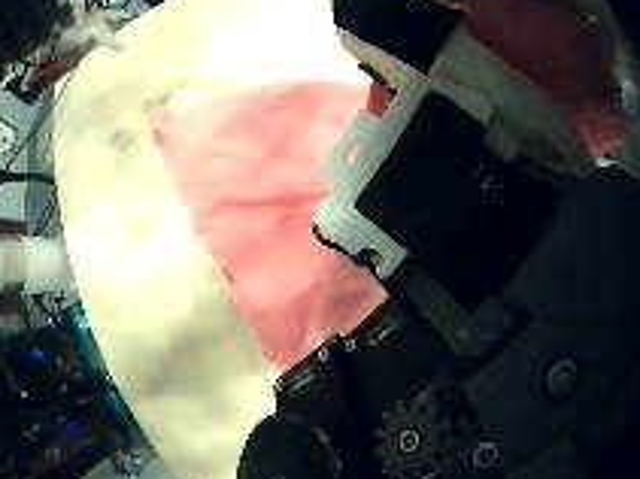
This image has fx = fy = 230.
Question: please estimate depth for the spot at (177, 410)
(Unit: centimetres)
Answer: About 22.6 centimetres

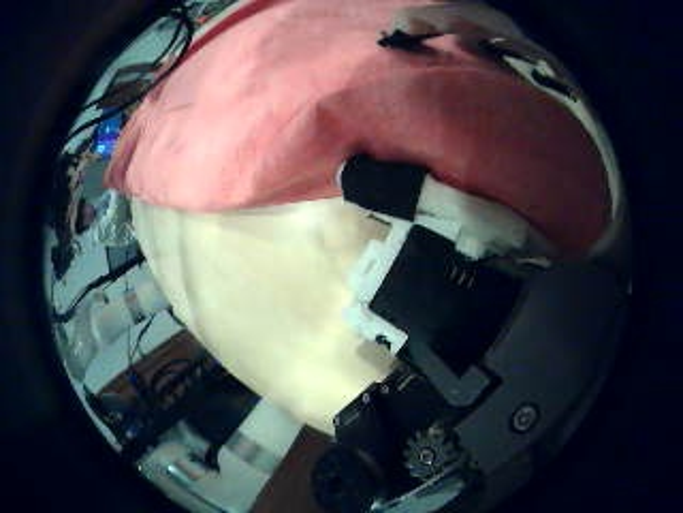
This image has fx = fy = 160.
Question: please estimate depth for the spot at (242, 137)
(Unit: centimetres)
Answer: About 7.2 centimetres

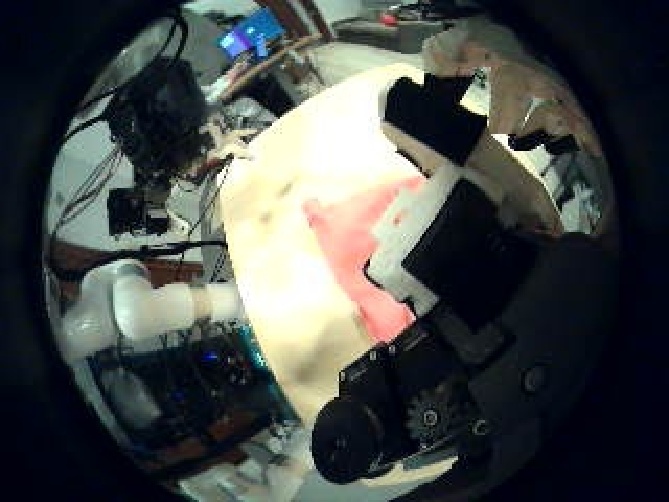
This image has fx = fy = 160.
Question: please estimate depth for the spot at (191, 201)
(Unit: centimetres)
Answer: About 157.3 centimetres

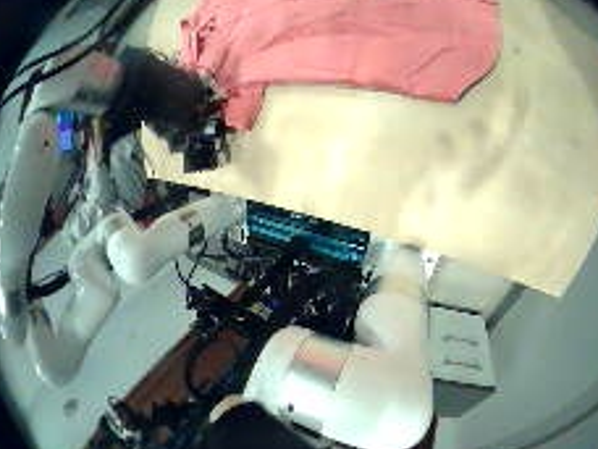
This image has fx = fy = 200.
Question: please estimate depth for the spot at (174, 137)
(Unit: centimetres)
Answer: About 31.8 centimetres

